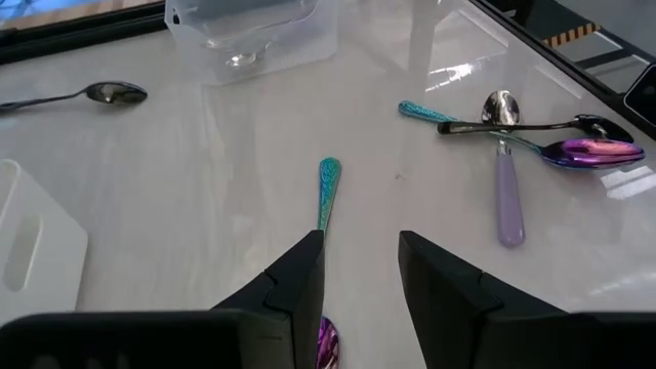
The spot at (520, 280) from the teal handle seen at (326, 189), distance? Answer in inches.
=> 6.6 inches
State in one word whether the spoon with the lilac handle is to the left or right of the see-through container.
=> Right
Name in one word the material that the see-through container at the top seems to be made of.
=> Plastic
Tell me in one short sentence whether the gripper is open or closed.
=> The gripper is open.
